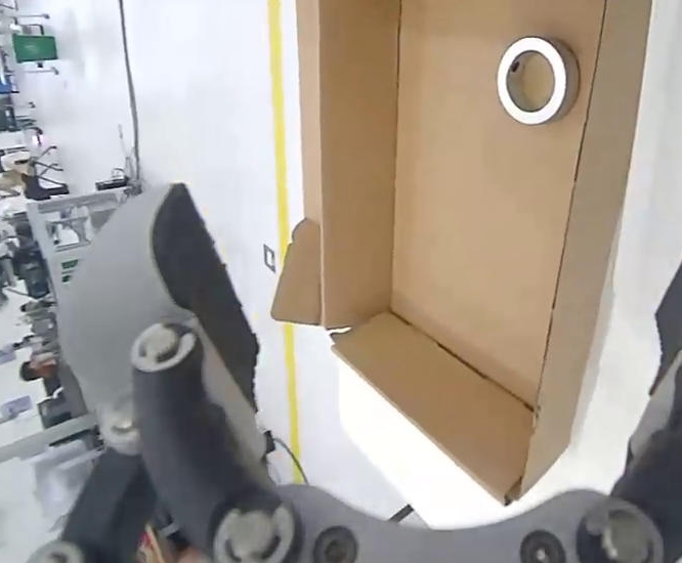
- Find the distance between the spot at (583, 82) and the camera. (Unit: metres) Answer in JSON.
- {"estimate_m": 0.243}
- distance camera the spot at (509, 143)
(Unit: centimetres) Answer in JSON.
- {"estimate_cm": 30.0}
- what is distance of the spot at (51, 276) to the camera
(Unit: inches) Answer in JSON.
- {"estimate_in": 131.9}
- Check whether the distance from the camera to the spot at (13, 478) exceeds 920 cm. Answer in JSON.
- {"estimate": false}
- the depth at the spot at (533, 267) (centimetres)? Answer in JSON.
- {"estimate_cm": 31.6}
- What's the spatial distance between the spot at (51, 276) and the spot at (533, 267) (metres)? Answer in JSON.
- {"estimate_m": 3.579}
